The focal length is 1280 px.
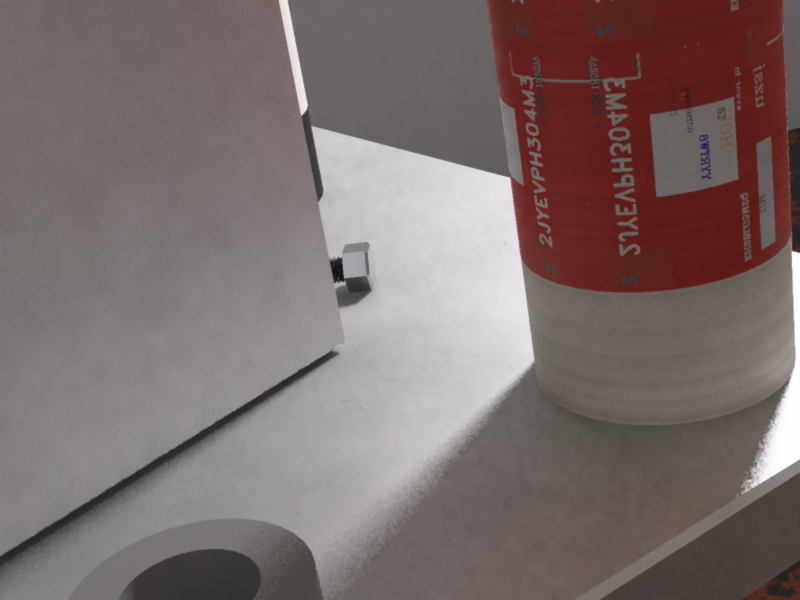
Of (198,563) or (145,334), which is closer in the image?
(198,563)

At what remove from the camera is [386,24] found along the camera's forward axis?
2949 millimetres

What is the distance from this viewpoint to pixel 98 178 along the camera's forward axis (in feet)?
1.11

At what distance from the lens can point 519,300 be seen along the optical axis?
17.22 inches

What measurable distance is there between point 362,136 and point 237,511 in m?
2.71

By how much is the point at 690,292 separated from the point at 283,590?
0.434 ft

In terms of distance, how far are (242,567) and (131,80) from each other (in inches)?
5.34

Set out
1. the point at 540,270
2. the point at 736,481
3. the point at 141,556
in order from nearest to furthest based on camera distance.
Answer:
1. the point at 141,556
2. the point at 736,481
3. the point at 540,270

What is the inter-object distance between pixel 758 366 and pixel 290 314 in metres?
0.14

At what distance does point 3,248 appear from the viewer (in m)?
0.32

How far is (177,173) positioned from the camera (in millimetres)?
360

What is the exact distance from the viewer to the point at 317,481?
349 millimetres

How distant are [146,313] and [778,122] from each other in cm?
17.9

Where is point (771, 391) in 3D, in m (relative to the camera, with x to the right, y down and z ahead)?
(0.103, 0.025, 0.353)

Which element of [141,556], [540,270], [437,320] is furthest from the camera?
[437,320]

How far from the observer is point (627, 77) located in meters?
0.31

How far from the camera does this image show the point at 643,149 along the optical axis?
1.037ft

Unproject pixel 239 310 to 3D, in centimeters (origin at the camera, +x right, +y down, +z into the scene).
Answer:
(-4.8, 0.3, 38.5)

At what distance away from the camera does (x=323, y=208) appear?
1.833 feet

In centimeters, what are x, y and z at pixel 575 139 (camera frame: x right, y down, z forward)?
(4.4, -4.0, 32.2)

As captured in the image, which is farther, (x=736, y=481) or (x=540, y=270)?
(x=540, y=270)

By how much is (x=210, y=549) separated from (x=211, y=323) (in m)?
0.10

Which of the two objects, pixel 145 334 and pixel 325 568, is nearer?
pixel 325 568
